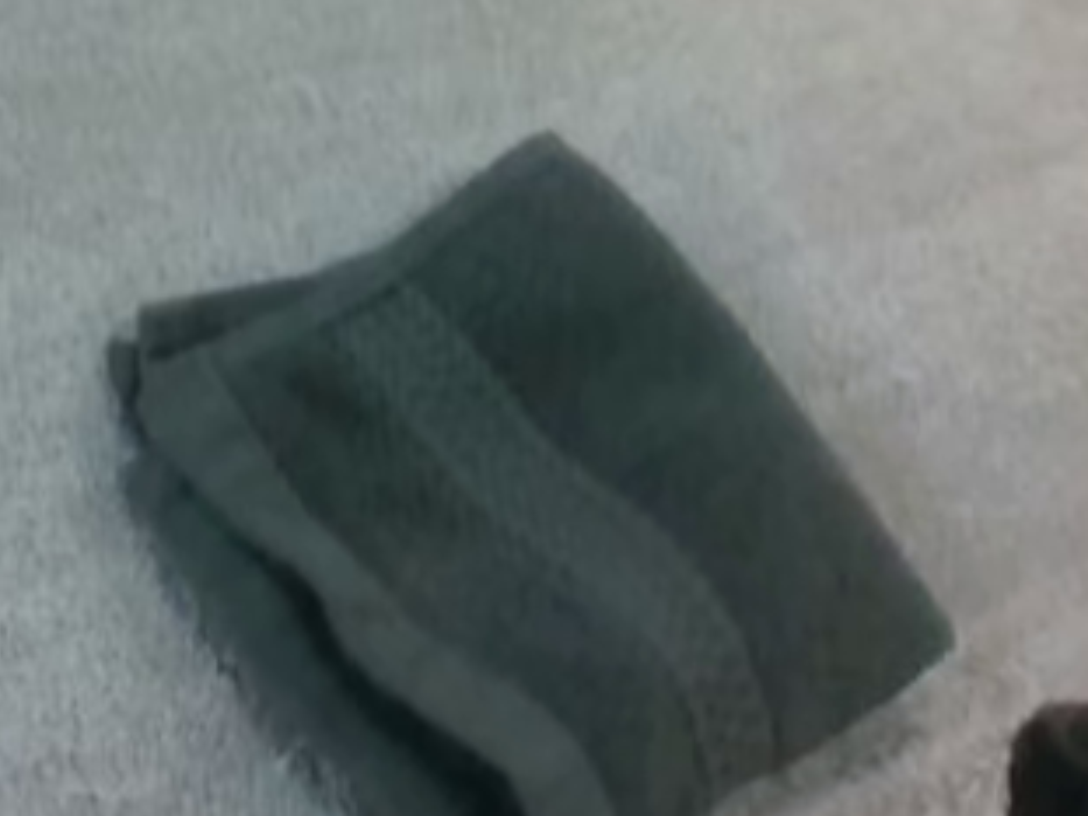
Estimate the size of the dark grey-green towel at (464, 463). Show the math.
Physical size: about 12.9 cm
Endpoints: (329, 270), (707, 808)
Size in pixels = sqrt((707 - 329)^2 + (808 - 270)^2) = 658 px
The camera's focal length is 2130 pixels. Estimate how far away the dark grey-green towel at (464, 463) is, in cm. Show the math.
Depth = focal length * physical size / size in pixels = 2130 * 12.9 / 658 = 41.8 cm
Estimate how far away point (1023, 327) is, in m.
0.496
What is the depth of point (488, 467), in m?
0.415
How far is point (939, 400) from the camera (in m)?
0.475
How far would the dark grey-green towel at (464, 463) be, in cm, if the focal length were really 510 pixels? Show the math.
Depth = focal length * physical size / size in pixels = 510 * 12.9 / 658 = 10.0 cm
